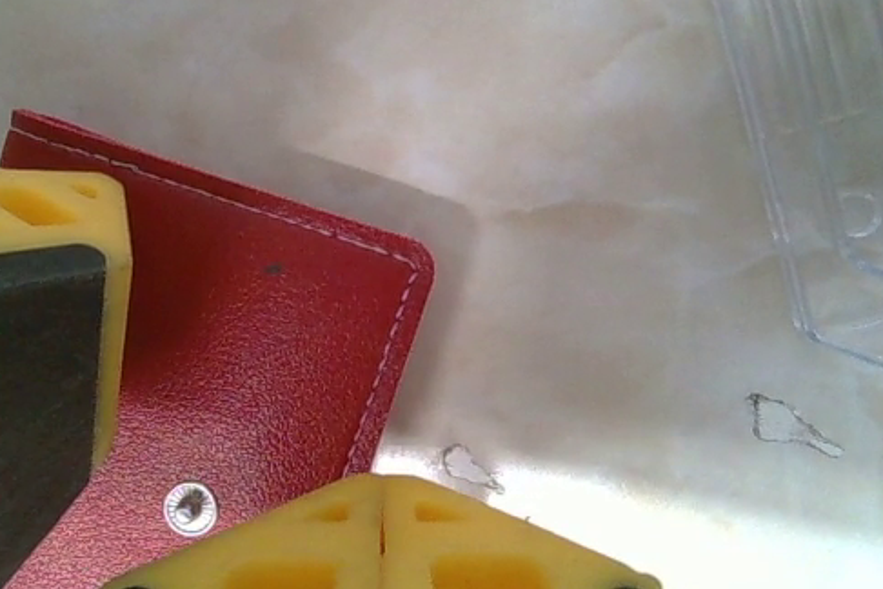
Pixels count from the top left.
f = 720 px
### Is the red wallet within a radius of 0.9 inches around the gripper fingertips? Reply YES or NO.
NO

